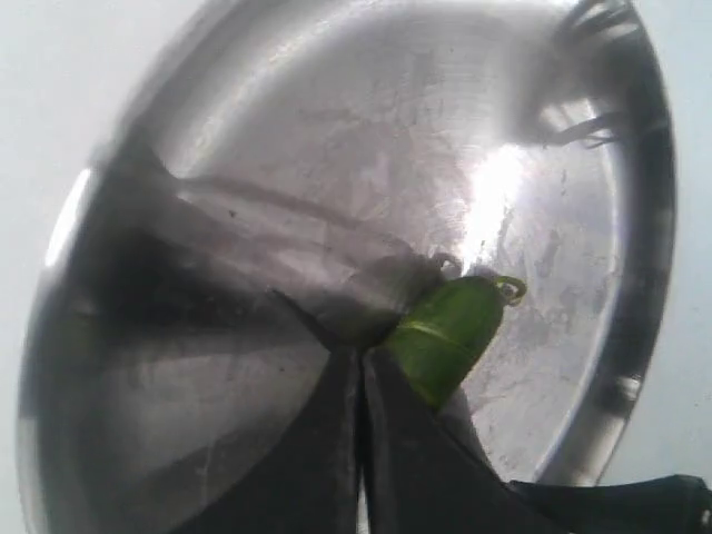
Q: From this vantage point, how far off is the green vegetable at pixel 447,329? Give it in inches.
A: 6.5 inches
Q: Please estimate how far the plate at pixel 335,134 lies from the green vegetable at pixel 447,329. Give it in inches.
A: 2.6 inches
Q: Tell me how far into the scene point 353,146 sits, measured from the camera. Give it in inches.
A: 6.0 inches
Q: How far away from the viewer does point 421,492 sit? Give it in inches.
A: 2.6 inches
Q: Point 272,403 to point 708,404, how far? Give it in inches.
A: 12.9 inches
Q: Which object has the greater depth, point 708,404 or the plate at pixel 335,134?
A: Point 708,404
